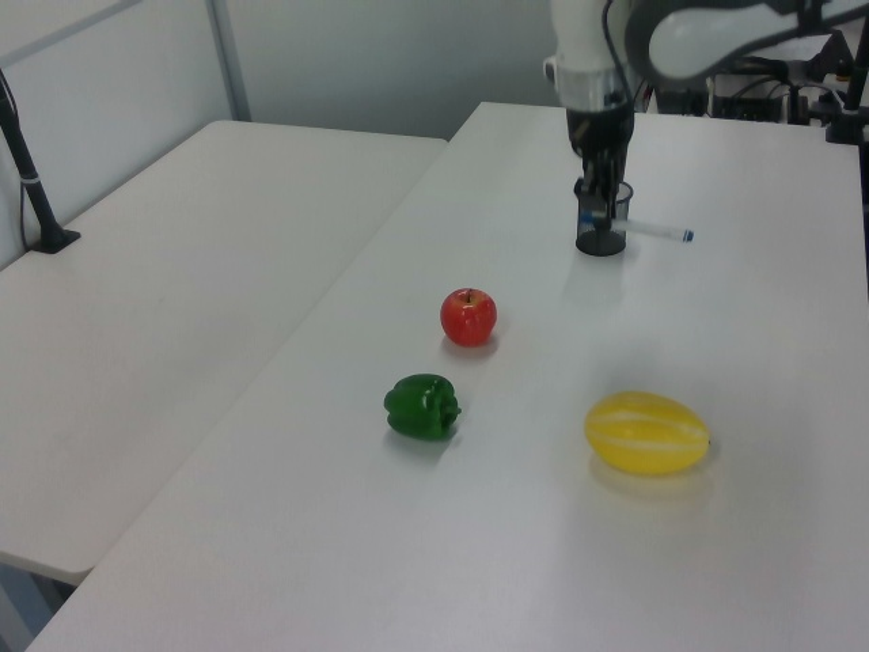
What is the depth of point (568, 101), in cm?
93.3
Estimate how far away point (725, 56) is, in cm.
78.1
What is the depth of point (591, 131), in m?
0.947
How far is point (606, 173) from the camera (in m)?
0.996
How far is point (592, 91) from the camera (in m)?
0.907
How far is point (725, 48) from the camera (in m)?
0.774
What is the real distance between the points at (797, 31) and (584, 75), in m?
0.217
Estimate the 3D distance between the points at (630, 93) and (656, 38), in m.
0.151
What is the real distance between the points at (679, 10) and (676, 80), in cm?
6.7
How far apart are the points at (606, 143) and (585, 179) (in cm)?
4.9
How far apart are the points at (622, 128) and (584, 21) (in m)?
0.143
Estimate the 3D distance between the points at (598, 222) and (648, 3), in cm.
32.2
